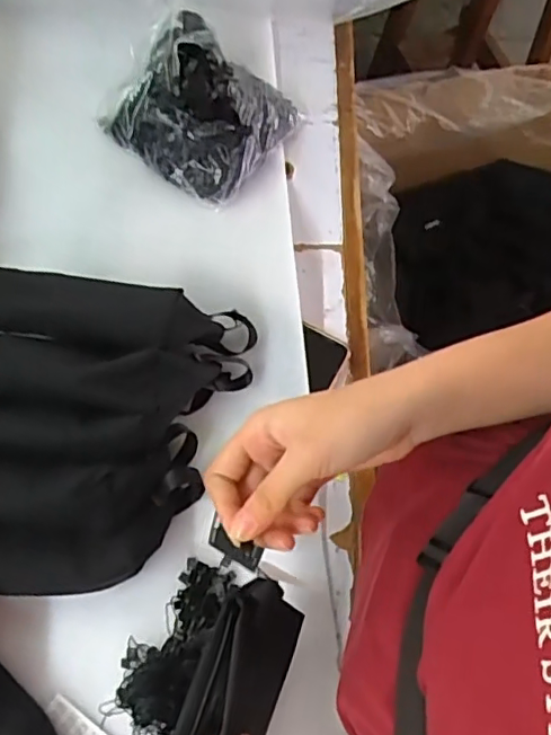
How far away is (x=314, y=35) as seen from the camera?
0.647 m

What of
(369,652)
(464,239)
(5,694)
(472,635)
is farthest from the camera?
(464,239)

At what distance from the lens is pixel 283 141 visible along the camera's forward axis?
0.620 metres

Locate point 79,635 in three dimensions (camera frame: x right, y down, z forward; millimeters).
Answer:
(-154, 212, 490)

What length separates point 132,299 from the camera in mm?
488

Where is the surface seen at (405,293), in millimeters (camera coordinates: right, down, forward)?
(221, -121, 1060)

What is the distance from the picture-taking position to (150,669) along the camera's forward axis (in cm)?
45.4

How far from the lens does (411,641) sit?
1.056 ft

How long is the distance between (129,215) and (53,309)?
15.2 centimetres

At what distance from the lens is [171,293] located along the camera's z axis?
0.492m

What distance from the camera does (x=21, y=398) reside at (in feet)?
1.593

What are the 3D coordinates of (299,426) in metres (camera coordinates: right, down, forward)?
(0.013, 0.032, 0.327)

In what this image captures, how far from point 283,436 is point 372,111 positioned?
1.999 ft

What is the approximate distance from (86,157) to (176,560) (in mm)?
381

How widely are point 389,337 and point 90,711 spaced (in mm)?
484

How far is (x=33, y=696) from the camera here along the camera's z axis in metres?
0.476

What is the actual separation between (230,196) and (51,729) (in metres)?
0.456

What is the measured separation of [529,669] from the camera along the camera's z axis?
0.744 feet

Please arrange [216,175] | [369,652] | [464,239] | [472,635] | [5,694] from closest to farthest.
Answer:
1. [472,635]
2. [369,652]
3. [5,694]
4. [216,175]
5. [464,239]

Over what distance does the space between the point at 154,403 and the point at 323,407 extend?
177 millimetres

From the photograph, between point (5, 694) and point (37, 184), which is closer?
point (5, 694)

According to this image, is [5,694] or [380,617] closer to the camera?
[380,617]

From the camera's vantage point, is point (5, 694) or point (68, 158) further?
point (68, 158)
